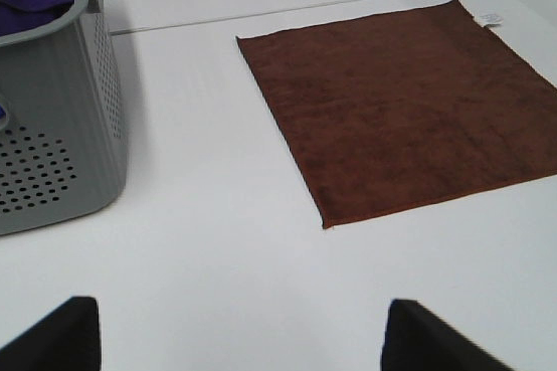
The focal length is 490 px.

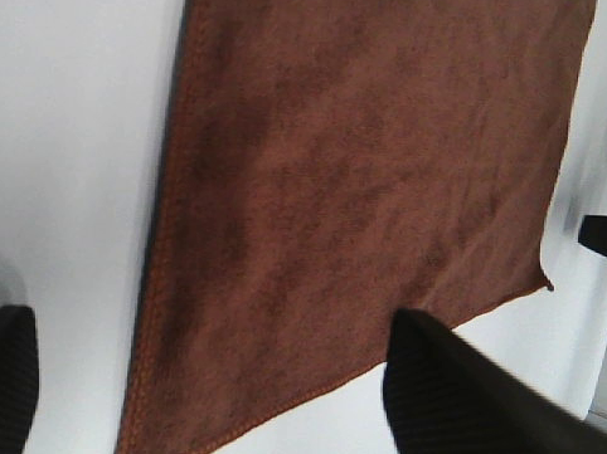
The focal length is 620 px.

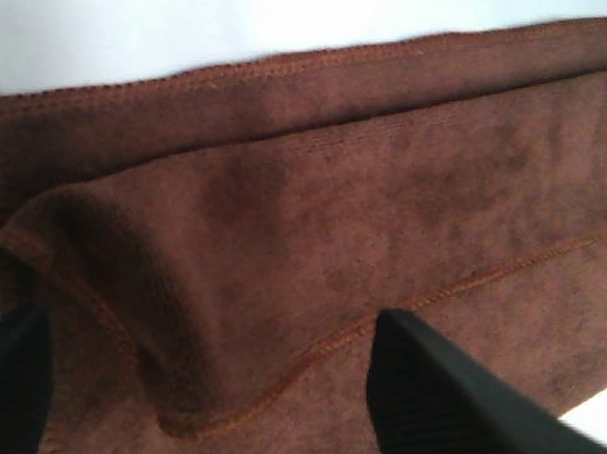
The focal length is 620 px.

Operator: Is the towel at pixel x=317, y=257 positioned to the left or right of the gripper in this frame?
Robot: right
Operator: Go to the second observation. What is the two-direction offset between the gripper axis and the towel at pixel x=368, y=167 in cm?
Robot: 5.3 to the right; 0.5 up
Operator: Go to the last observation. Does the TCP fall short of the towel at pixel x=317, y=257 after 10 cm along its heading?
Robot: no
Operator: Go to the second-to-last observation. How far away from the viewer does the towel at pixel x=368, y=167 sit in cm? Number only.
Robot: 20.9
